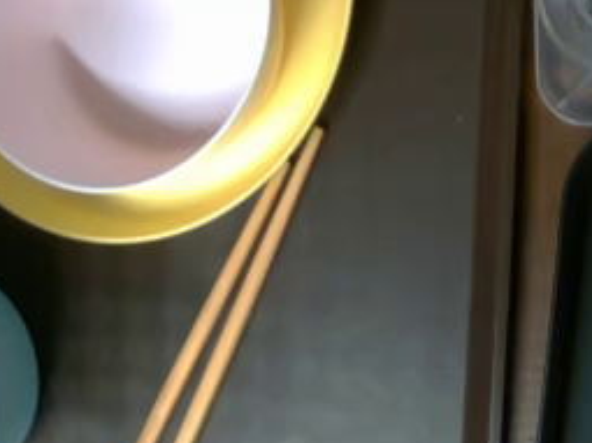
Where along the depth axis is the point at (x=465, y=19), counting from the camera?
270 mm

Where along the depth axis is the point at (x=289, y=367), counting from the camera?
297 mm

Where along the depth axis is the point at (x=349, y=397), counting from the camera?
288 mm

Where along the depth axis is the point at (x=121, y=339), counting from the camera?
320 mm

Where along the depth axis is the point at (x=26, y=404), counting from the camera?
319 mm

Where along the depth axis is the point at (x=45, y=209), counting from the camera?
313 mm

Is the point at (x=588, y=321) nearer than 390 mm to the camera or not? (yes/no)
Yes

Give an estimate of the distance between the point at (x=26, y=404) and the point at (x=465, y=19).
231 mm

